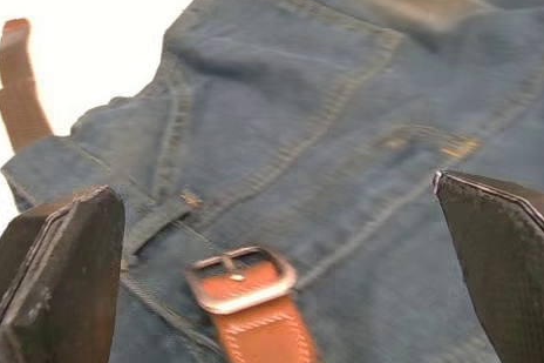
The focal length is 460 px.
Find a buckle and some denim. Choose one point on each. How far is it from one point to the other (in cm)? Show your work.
Buckle: pixel (245, 298), depth: about 18.7 cm
Denim: pixel (333, 69), depth: about 30.8 cm
Difference across the image: about 13.6 cm
Depth difference = 30.8 - 18.7 = 12.1 cm
Distance = sqrt(difference across the image^2 + depth difference^2) = sqrt(13.6^2 + 12.1^2) = 18.2 cm
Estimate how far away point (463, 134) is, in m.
0.244
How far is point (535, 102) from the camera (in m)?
0.244
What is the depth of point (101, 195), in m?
0.088
